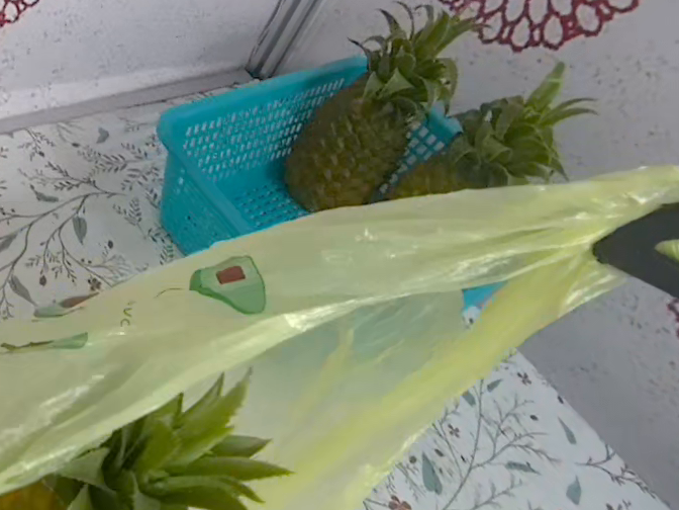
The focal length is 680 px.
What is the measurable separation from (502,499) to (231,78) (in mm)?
512

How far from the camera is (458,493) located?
2.131 feet

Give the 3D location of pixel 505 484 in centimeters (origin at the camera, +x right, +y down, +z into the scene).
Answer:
(12.2, 17.8, 68.7)

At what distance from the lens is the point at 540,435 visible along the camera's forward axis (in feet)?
2.445

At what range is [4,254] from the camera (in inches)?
20.46

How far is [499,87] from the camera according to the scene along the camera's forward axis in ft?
2.754

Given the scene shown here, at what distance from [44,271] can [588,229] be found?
39.7 centimetres

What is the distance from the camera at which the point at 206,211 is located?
59.1 cm

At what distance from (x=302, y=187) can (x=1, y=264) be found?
34.8 centimetres

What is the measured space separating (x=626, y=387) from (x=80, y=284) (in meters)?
0.577

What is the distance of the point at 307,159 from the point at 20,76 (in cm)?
30.9

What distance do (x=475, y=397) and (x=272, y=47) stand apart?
46.6 centimetres

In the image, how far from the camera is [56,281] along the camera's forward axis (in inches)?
21.03

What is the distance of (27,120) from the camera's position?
2.068 ft

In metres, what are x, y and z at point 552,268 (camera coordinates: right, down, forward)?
(0.069, 0.004, 0.300)

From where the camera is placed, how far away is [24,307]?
503 millimetres

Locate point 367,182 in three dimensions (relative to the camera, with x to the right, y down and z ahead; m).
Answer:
(0.021, -0.068, 0.747)

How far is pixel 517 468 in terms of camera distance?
0.706 m

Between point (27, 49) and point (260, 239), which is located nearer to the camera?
point (260, 239)
